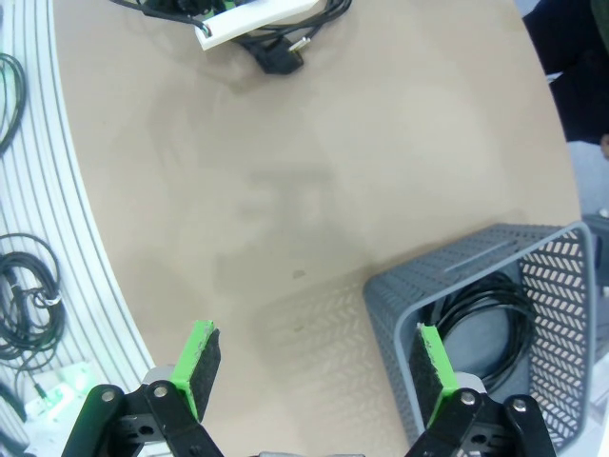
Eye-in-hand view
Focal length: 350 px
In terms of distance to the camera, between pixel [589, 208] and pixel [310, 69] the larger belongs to pixel [589, 208].
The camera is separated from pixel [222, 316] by 34.6 centimetres.
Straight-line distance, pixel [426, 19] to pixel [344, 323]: 36.3 centimetres.
